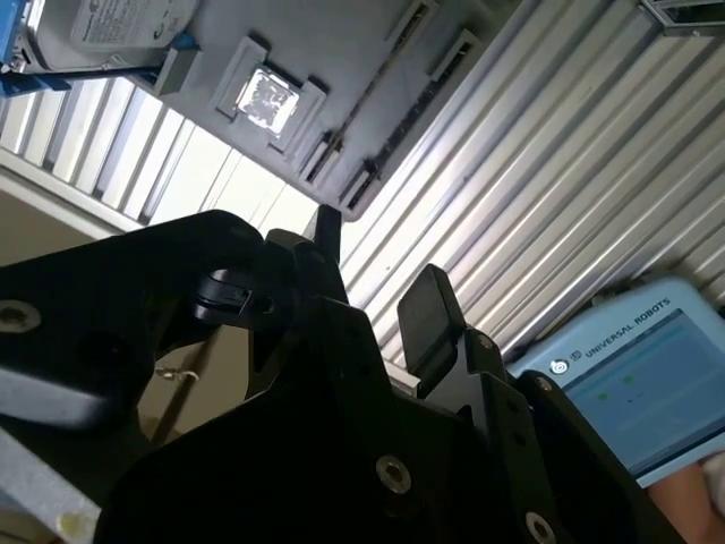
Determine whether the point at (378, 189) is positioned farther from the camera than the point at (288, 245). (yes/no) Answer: yes
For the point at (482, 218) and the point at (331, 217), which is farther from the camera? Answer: the point at (482, 218)
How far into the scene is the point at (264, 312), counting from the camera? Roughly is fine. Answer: about 105 millimeters
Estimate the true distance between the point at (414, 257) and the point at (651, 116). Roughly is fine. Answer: about 206 millimeters
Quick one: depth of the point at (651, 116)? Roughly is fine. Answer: about 327 millimeters
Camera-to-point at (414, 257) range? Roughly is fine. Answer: about 384 millimeters
